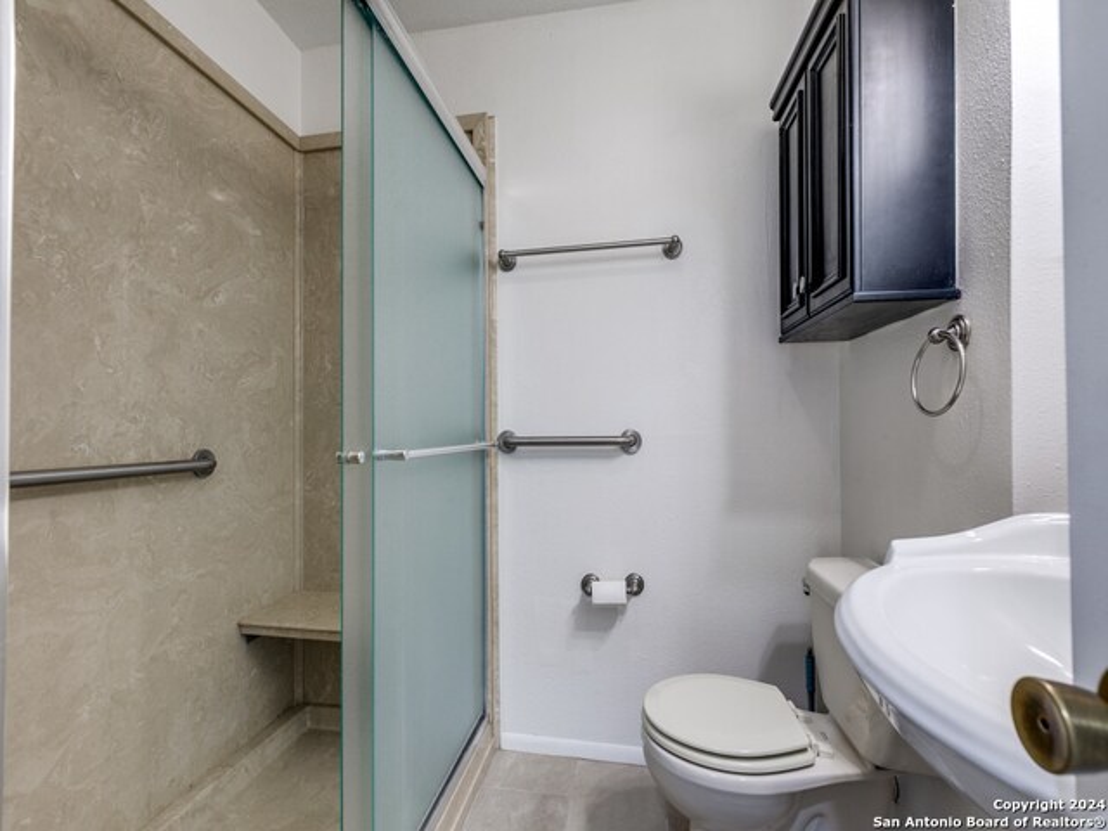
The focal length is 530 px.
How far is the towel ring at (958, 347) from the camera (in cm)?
100.5
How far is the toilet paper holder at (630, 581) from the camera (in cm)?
166.1
